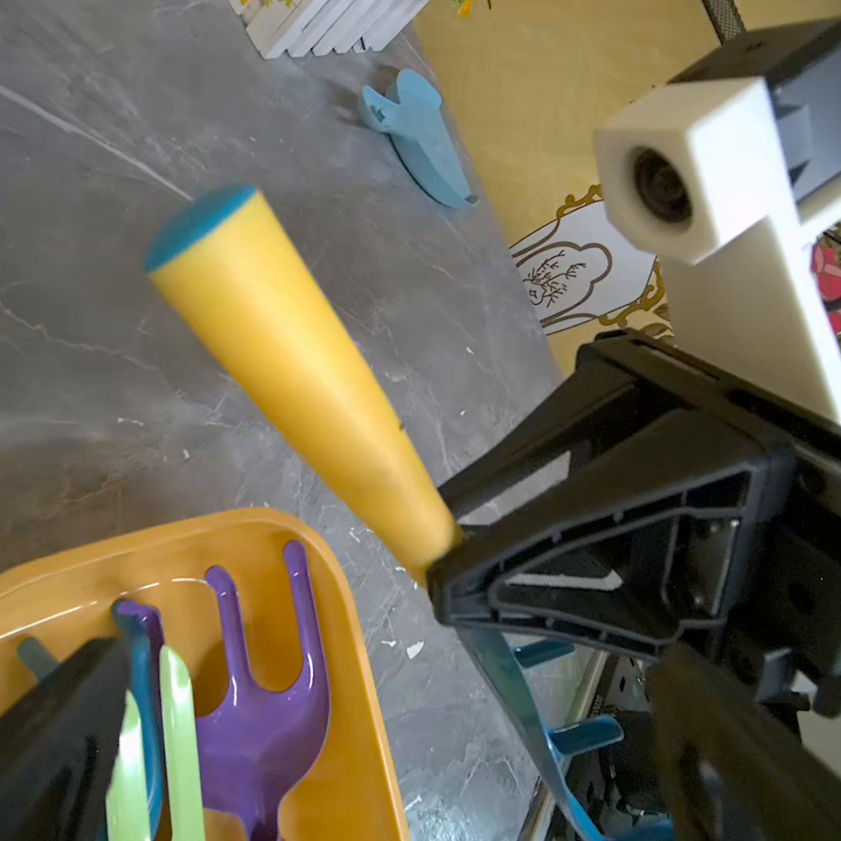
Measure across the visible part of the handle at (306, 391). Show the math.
True size ≈ 2.1 cm
Edges: (266, 416), (362, 357)
Size in the image = √((362 - 266)² + (416 - 357)²) = 113 px
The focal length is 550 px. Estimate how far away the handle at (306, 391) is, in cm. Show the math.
Depth = focal length × true size / size in the image = 550 × 2.1 / 113 = 10.2 cm
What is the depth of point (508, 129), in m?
0.699
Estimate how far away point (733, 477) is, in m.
0.125
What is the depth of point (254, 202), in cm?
8.9
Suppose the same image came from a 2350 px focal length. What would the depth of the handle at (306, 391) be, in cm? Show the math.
Depth = focal length × true size / size in the image = 2350 × 2.1 / 113 = 43.7 cm
